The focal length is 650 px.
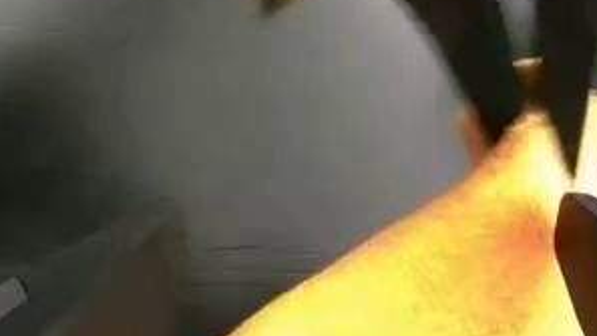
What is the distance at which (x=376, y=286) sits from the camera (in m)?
0.116

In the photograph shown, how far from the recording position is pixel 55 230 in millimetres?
147

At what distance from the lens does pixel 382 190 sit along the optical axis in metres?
0.211

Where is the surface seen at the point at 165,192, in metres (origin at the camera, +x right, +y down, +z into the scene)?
(-0.034, 0.006, 0.167)

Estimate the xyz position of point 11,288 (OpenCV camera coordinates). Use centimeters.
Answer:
(-3.1, 1.3, 7.3)

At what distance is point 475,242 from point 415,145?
0.119 metres

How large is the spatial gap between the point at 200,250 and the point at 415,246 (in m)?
0.065

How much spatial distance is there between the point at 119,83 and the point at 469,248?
105 millimetres

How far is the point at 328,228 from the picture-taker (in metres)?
0.191

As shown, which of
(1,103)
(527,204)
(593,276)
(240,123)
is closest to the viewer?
(593,276)

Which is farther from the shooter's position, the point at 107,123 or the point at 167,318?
the point at 107,123

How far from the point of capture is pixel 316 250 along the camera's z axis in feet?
0.605

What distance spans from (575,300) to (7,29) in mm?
145

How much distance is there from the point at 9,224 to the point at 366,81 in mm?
136

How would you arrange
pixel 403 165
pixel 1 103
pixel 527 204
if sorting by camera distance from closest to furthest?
1. pixel 527 204
2. pixel 1 103
3. pixel 403 165

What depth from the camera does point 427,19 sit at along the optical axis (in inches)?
4.75

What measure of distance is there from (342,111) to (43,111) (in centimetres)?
9.9

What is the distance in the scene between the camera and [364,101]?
23.0 centimetres

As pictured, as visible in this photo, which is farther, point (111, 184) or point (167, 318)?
point (111, 184)

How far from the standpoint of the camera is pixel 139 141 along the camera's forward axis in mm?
170

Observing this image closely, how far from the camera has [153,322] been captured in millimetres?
93

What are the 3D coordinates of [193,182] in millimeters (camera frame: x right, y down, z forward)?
(-28, 3, 173)

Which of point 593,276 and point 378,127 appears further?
point 378,127
